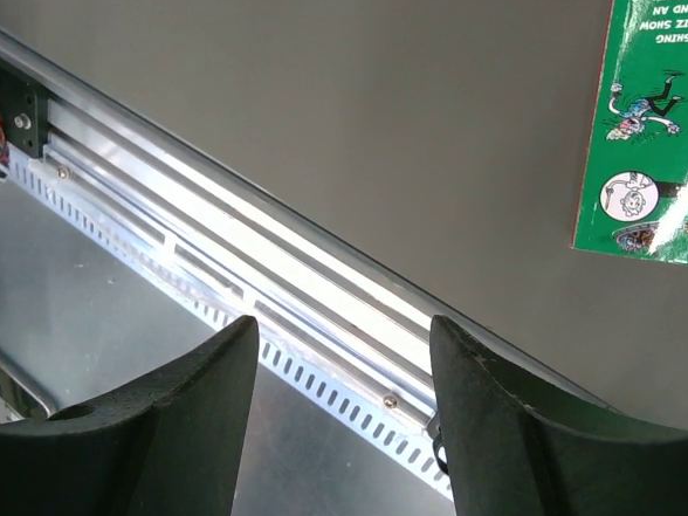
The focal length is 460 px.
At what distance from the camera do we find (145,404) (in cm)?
7.8

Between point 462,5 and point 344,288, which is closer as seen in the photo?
point 462,5

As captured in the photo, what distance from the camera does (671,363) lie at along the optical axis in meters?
0.232

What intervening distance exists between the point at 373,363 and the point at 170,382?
24.9 cm

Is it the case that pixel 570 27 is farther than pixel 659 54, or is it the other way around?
pixel 570 27

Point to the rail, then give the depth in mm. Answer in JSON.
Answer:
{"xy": [214, 224], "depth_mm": 356}

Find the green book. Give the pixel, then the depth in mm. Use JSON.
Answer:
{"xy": [665, 118], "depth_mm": 183}

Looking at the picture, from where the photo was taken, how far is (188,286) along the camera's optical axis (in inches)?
15.55

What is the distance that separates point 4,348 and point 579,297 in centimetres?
71.2

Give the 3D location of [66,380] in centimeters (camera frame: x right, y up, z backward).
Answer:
(-34.5, -15.2, -57.0)

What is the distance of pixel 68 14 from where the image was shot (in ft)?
1.166

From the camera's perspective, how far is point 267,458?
425 mm

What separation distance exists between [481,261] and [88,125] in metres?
0.339

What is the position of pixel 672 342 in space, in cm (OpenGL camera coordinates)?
(16.8, -4.3, -22.8)

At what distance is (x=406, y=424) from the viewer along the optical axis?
329 millimetres

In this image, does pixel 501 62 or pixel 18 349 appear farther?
pixel 18 349

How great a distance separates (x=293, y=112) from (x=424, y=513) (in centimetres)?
31.2

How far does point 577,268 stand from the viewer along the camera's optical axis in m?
0.239

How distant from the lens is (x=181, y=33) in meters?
0.309
